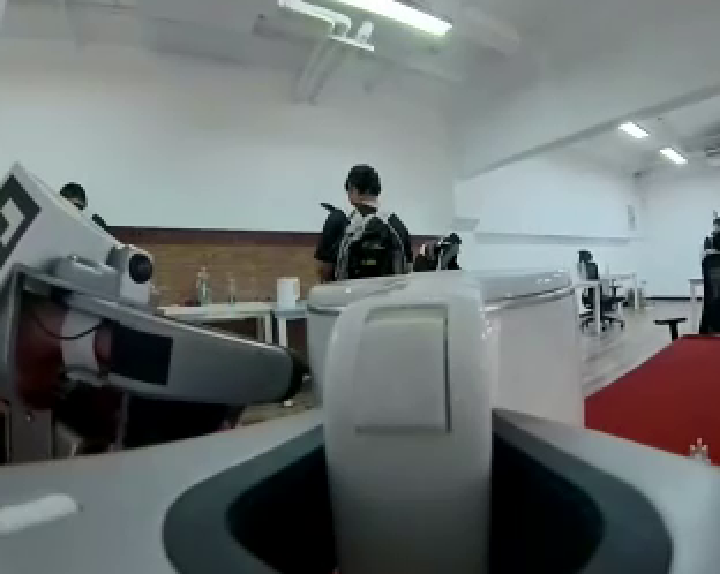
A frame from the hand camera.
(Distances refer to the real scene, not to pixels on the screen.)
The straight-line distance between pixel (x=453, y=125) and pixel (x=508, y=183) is 1.1 metres.
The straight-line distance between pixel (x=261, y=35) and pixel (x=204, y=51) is 0.6 metres.
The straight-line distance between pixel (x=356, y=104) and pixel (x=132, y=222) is 2.4 metres.
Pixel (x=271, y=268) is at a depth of 3.2 metres.
